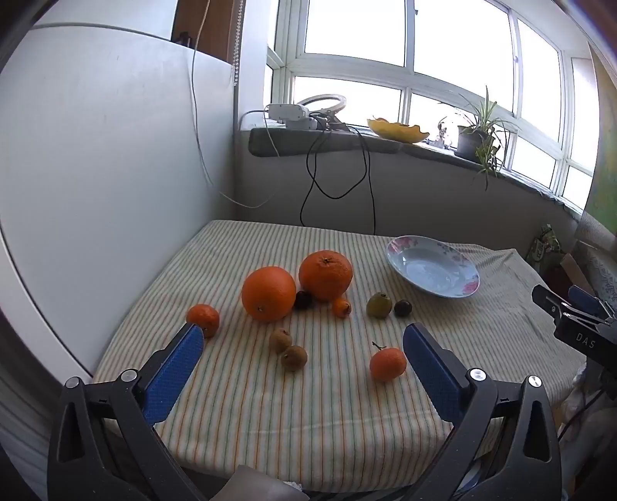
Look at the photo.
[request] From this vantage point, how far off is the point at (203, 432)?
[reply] 0.154 meters
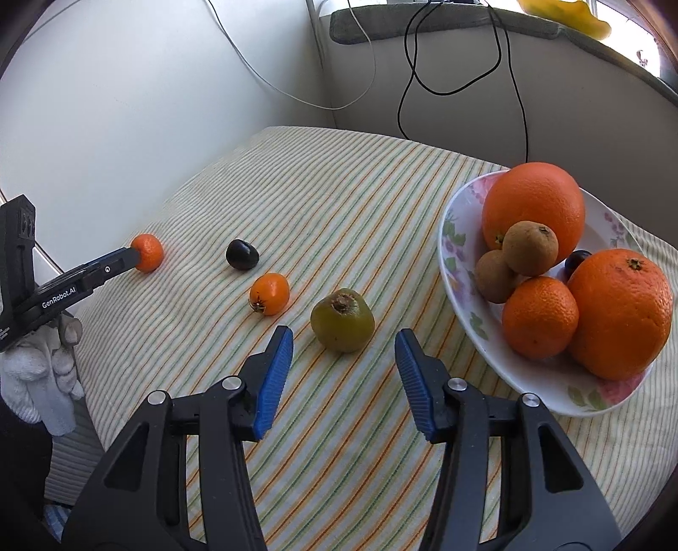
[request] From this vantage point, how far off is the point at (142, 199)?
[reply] 0.292 meters
